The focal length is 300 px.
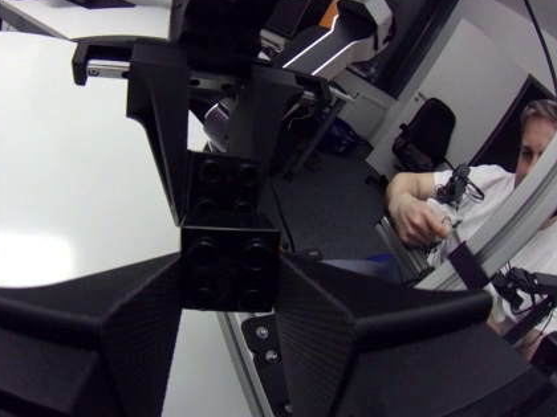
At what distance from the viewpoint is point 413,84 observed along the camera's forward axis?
10.684 ft

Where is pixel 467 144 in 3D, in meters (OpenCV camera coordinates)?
(2.049, -0.596, 2.708)

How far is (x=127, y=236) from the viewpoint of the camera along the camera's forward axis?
13.48 inches

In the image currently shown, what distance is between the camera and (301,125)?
1957mm

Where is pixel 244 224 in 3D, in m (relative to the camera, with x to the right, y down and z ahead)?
(-0.011, 0.005, 0.101)

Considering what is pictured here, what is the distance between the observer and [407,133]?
2.758 meters

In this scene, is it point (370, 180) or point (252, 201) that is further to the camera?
point (370, 180)

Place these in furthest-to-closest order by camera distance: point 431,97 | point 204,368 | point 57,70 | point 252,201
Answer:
point 431,97, point 57,70, point 204,368, point 252,201

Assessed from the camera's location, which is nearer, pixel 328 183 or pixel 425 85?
pixel 328 183

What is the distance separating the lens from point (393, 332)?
0.139 ft

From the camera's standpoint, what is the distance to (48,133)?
361 millimetres

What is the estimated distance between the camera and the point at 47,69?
45.4 cm

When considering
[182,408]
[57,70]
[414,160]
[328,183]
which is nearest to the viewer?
[182,408]

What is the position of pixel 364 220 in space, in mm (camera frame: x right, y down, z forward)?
(690, 104, 2359)

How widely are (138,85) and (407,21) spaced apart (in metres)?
3.833

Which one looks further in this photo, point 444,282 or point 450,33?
point 450,33

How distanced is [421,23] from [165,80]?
12.957 ft

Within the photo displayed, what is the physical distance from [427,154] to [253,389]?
119.30 inches

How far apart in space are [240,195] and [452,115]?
335.5 cm

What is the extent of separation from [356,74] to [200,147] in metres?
2.921

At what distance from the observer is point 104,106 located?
48.2 cm

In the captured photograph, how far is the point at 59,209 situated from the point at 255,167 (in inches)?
12.38

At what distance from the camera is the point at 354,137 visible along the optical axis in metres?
3.041
